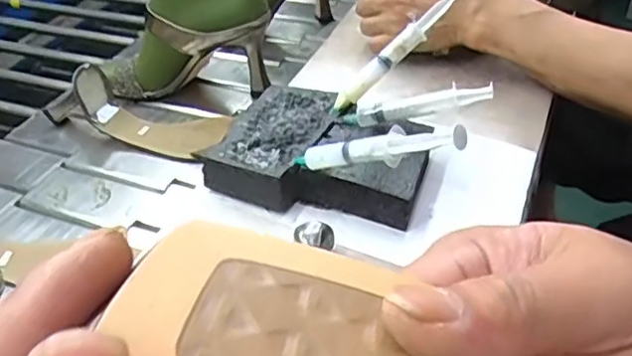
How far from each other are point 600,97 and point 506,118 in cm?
8.1

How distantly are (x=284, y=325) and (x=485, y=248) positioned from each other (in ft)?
0.263

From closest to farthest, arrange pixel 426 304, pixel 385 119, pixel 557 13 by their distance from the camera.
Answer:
pixel 426 304 → pixel 385 119 → pixel 557 13

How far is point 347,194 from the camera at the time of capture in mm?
472

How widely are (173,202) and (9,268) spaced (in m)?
0.145

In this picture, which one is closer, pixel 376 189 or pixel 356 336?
pixel 356 336

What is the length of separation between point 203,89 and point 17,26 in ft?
1.230

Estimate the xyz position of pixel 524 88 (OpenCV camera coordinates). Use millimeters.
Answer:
(206, -89, 627)

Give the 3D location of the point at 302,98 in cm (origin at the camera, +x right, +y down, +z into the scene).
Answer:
(-1.2, -7.0, 55.8)

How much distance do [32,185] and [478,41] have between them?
0.460m

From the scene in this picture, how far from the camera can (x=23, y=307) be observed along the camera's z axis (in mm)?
111

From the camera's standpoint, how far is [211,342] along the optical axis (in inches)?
4.83

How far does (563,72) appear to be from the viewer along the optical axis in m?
0.565

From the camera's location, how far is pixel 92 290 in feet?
0.391

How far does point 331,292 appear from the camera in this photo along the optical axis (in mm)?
155

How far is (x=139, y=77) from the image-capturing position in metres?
0.724

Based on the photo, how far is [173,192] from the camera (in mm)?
599

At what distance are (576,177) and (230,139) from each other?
2.387 ft

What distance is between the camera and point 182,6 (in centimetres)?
67.5

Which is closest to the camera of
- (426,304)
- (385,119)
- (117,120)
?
(426,304)

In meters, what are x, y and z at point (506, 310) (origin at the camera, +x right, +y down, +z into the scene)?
(0.045, 0.031, 0.149)

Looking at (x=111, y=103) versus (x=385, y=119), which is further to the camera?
(x=111, y=103)
